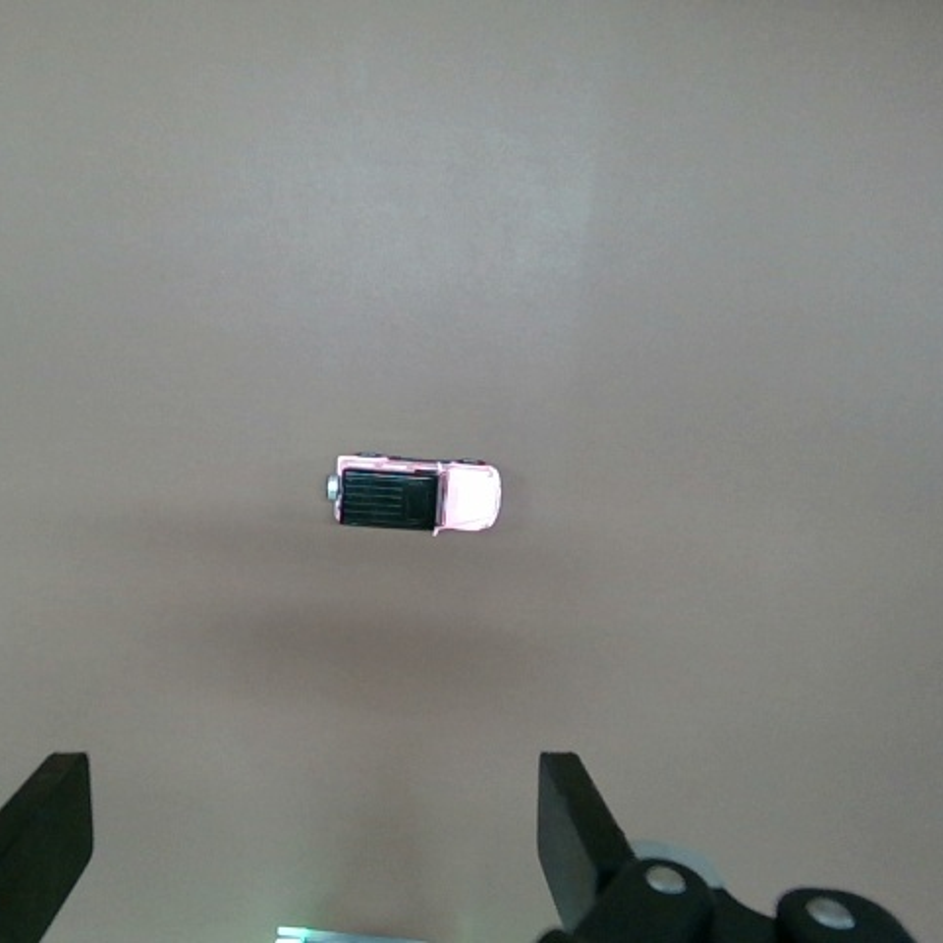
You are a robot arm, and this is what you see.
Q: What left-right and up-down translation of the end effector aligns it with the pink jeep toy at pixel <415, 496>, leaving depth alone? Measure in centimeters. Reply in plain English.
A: Needs 4.7 cm to the right and 1.4 cm up to point at the pink jeep toy at pixel <415, 496>.
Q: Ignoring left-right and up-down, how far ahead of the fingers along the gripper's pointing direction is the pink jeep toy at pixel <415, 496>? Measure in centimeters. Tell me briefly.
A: About 41.0 cm, forward only.
